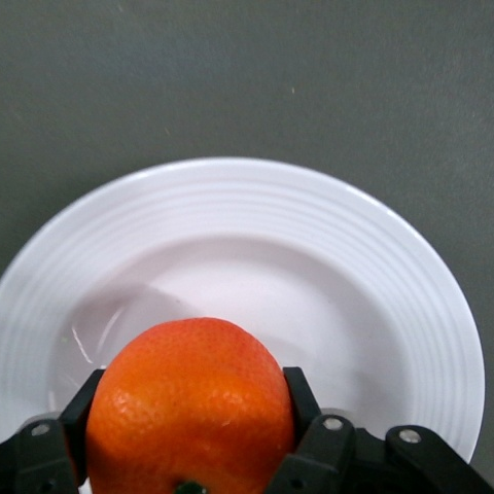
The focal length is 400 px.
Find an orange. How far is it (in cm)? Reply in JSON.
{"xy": [192, 407], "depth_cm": 10.6}
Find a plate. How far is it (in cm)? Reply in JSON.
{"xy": [273, 247], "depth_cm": 16.9}
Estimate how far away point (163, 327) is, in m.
0.14
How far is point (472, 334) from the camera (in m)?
0.17
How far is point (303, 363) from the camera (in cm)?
19.4
